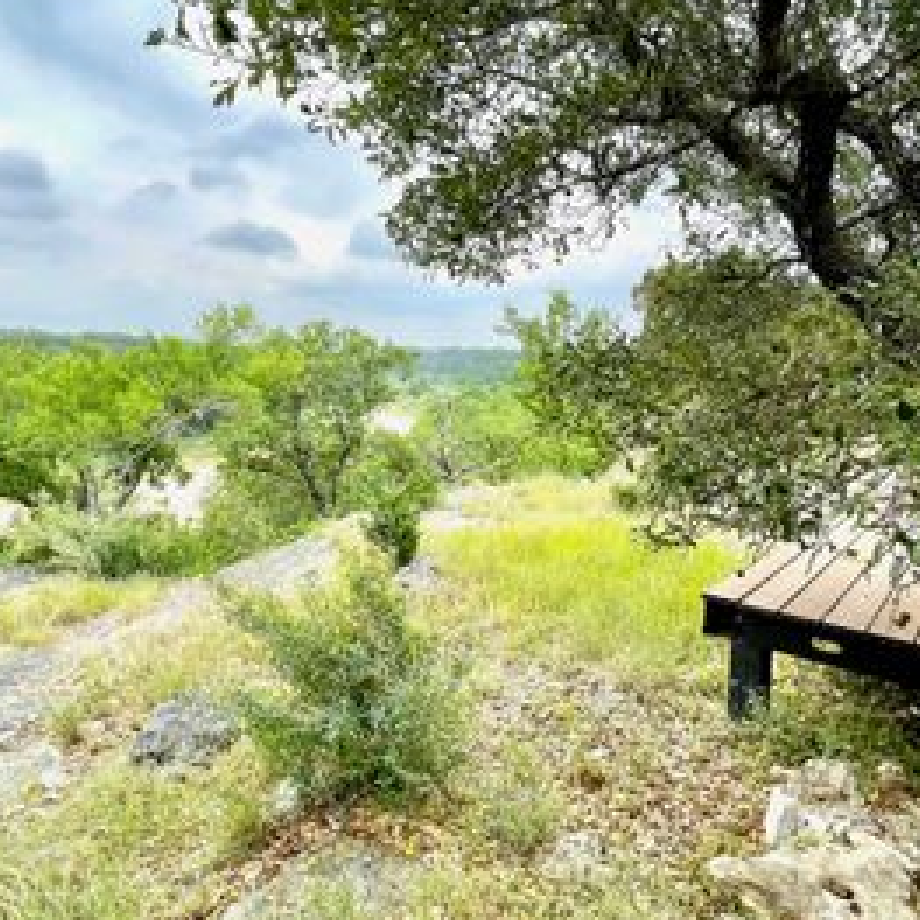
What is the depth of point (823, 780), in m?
2.973
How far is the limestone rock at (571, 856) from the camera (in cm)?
260.9
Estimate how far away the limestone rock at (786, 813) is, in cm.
264.4
